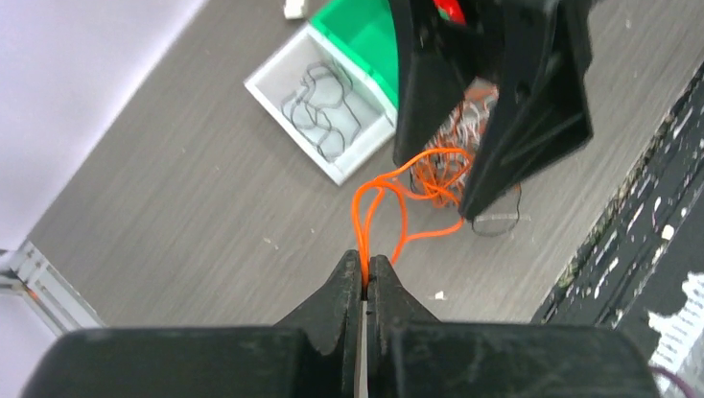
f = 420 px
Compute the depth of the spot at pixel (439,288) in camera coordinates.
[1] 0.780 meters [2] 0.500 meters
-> [2] 0.500 meters
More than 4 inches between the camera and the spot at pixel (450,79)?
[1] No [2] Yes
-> [2] Yes
